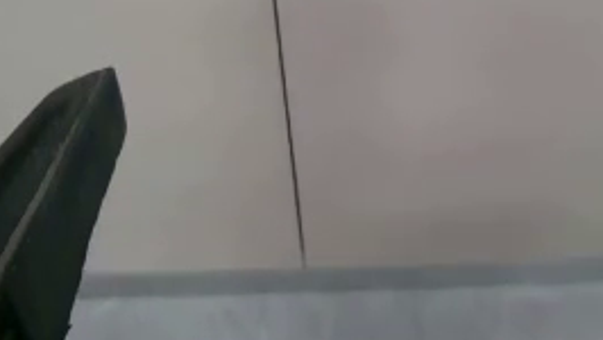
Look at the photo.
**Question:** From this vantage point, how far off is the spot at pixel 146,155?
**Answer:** 675 mm

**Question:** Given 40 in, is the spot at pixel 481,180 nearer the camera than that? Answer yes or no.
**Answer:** yes

